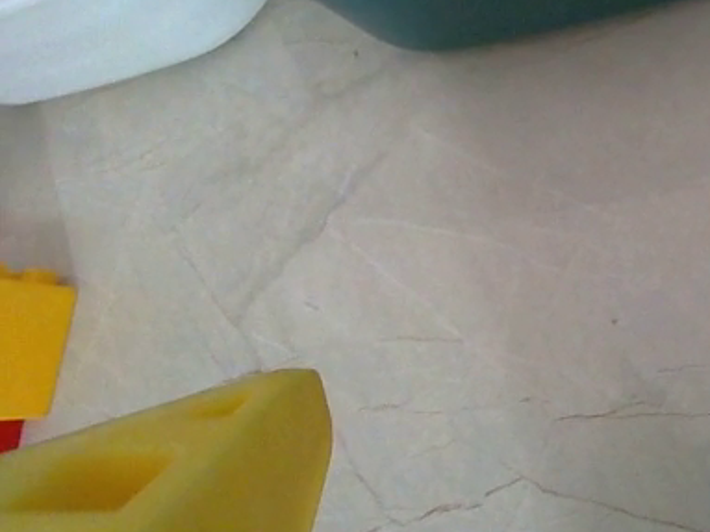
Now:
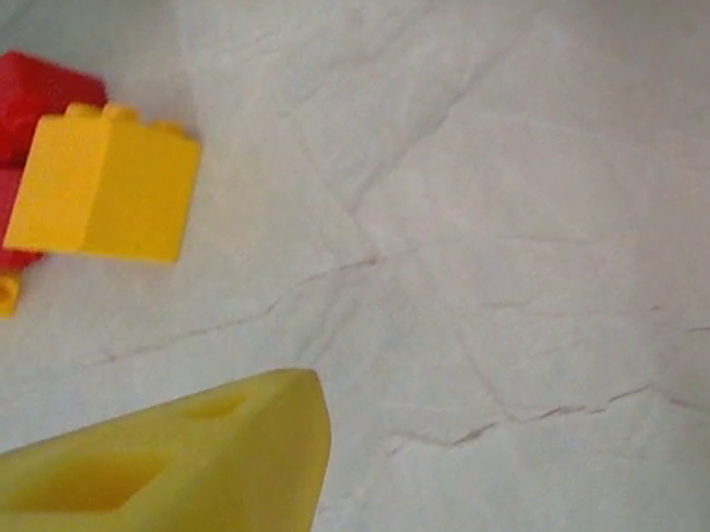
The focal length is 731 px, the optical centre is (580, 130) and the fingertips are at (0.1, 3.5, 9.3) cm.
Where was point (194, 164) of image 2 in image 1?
[74, 285]
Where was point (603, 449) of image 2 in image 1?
out of view
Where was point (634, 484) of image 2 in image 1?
out of view
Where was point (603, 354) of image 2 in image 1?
[478, 449]
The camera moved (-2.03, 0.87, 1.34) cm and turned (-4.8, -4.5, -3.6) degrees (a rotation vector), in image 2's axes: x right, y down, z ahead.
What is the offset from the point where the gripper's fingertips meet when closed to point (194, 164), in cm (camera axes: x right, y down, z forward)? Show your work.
Same point in image 1: (74, 285)
Lens distortion: too large to triangulate
Estimated depth ≈ 22.8 cm
Right of the camera ≈ -12.2 cm
Down from the camera ≈ 1.1 cm
Offset = (right, down, depth) - fingertips = (-12.2, 1.1, 22.8) - (0.1, 3.5, 9.3) = (-12.3, -2.4, 13.5) cm
Would closing now pinch that exact spot? no
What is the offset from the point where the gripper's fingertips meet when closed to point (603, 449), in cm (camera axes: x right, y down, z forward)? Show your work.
Same point in image 1: out of view, so can't triangulate
Estimated depth ≈ 16.4 cm
Right of the camera = (x - centre x) * depth / focal length = (603 - 580) * 16.4 / 731 = 0.5 cm
Down from the camera = (y - centre y) * depth / focal length = (449 - 130) * 16.4 / 731 = 7.2 cm
Offset = (right, down, depth) - fingertips = (0.5, 7.2, 16.4) - (0.1, 3.5, 9.3) = (0.4, 3.7, 7.1) cm
Would closing now pinch that exact spot? no
